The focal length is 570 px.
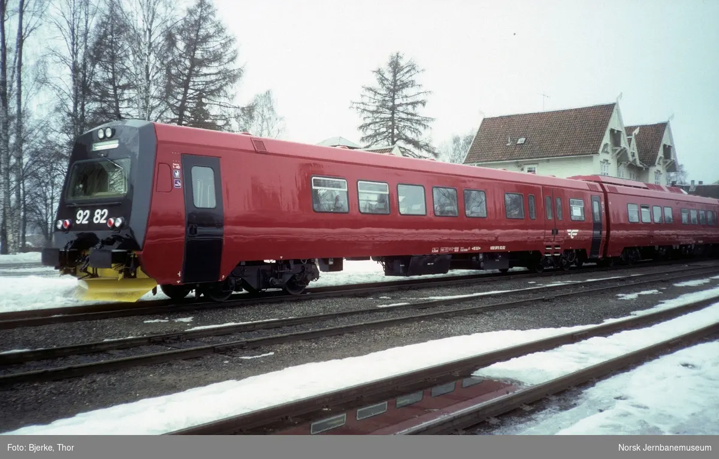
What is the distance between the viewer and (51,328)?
314 inches

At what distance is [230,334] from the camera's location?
25.5 ft

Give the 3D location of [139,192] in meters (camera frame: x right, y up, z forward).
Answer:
(-3.39, 0.57, 8.77)

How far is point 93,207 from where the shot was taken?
9352mm

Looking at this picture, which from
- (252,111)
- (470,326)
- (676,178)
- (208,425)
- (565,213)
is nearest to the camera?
(208,425)

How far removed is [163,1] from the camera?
23.9m

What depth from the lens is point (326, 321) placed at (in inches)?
349

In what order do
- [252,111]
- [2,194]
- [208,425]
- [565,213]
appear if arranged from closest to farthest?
1. [208,425]
2. [565,213]
3. [2,194]
4. [252,111]

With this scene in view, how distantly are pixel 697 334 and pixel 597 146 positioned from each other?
33825mm

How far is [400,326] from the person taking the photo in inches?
332

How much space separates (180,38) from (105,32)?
300 centimetres

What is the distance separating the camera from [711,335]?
7.85 m

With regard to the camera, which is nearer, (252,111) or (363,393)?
(363,393)

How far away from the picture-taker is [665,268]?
2177 centimetres

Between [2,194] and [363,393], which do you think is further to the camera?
[2,194]

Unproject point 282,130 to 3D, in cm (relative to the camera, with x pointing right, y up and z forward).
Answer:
(-668, 855, 4934)

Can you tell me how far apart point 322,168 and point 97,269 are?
15.1 feet

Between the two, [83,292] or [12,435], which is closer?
[12,435]

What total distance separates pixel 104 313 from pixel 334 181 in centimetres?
504

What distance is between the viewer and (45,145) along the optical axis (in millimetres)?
25406

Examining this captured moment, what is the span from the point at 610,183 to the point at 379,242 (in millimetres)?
13746

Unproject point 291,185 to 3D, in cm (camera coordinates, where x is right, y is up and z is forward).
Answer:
(-130, 84, 1088)

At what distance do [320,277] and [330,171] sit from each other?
15.9 ft
